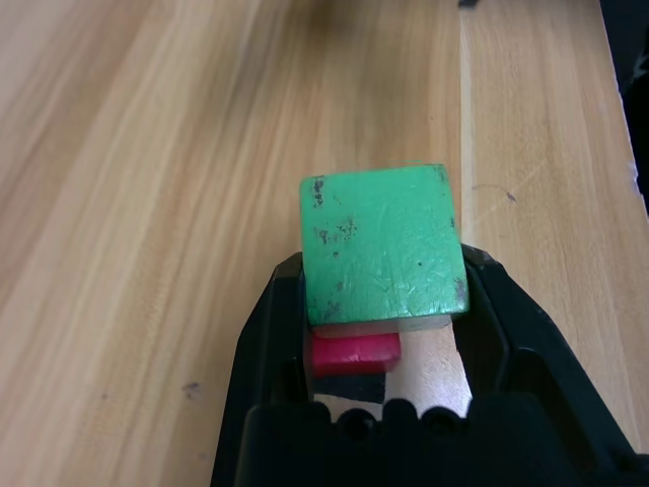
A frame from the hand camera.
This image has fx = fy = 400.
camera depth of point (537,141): 215 mm
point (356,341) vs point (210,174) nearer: point (356,341)
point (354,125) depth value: 225 mm
